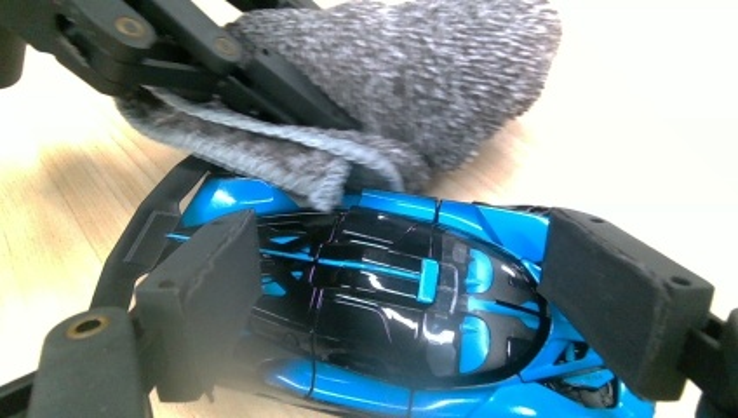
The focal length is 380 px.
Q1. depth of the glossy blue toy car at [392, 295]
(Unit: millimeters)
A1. 92

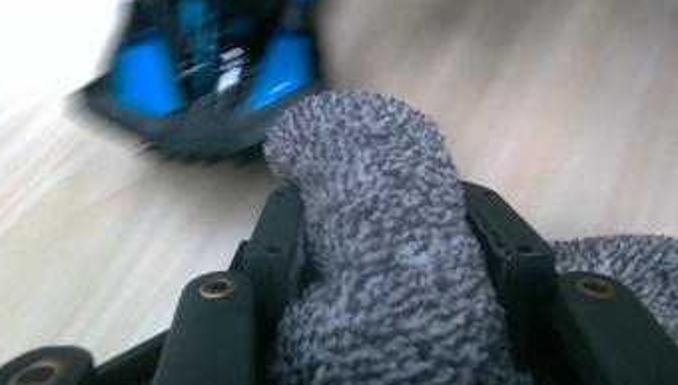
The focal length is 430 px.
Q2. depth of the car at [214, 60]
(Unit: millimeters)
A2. 125

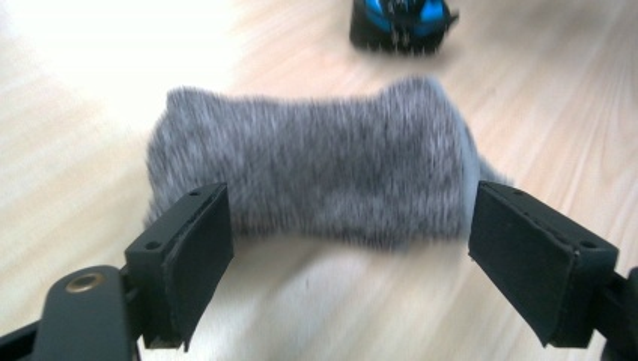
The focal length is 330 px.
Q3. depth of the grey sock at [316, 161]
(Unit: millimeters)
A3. 141

